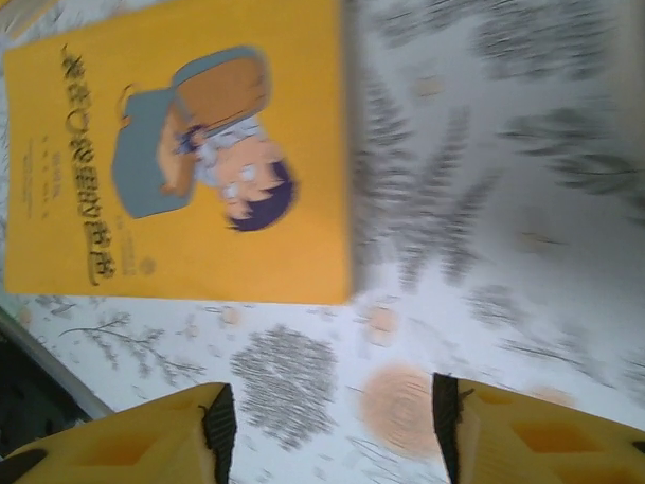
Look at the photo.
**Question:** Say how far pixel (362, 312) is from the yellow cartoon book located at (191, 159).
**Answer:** 10.8 cm

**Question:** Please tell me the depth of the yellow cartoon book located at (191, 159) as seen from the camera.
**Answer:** 19.7 cm

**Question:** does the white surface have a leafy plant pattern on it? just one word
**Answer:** yes

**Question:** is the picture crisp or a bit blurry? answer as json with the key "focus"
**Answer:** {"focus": "a bit blurry"}

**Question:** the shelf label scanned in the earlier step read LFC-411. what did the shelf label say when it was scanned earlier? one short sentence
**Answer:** the shelf label said LFC-411.

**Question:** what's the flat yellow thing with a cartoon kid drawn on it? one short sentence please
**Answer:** it's a book with a yellow cover.

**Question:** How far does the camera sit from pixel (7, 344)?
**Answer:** 28.4 cm

